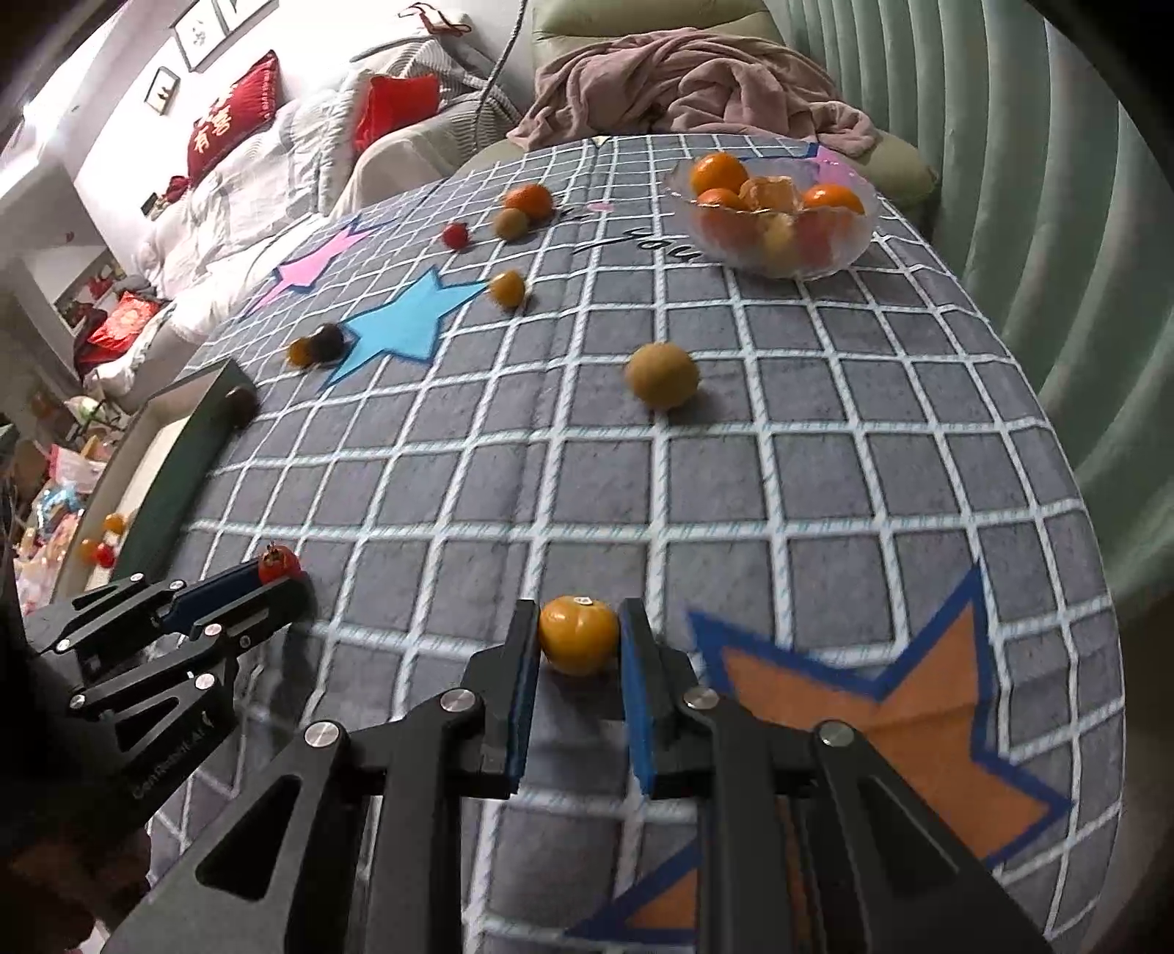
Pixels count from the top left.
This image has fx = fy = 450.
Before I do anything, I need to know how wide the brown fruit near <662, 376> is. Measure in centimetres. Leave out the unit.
2.6
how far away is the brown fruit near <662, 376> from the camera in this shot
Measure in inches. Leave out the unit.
6.2
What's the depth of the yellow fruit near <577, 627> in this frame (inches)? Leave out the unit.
4.3
